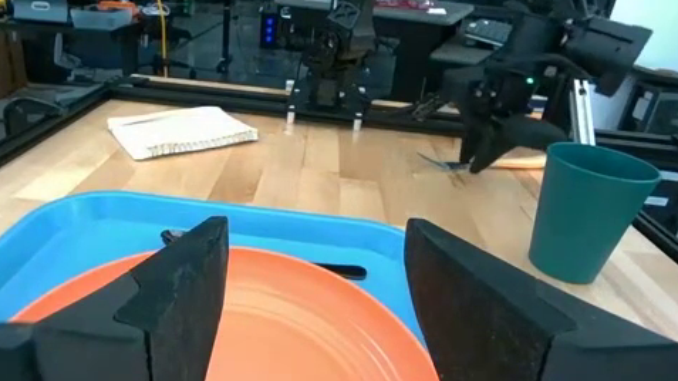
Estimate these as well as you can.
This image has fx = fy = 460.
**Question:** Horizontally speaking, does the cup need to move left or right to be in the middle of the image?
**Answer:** left

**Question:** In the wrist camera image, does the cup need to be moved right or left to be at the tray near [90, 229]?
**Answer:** left

